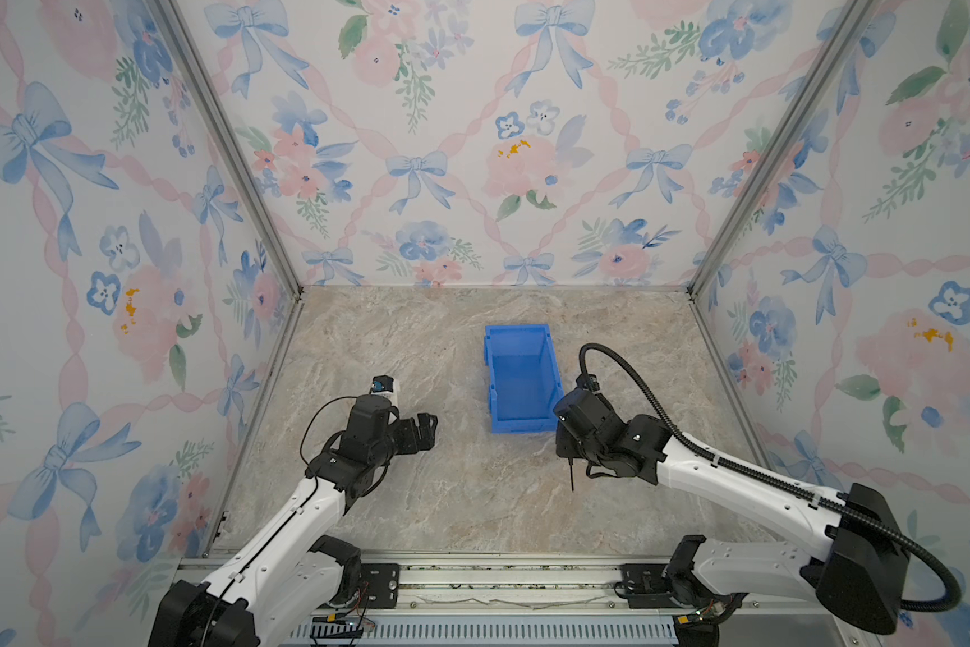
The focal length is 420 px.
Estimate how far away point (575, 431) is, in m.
0.635
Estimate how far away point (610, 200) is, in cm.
104.2
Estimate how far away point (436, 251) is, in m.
1.164
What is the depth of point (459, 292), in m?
1.216
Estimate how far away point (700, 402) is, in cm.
99.1
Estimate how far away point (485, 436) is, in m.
0.943
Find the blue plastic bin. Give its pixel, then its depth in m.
(524, 382), 1.047 m
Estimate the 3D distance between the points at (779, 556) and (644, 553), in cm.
31.1
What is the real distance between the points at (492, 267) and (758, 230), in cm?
66.0
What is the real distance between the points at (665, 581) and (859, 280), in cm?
63.3
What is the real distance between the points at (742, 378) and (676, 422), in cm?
25.4
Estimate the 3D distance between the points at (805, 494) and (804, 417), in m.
0.506
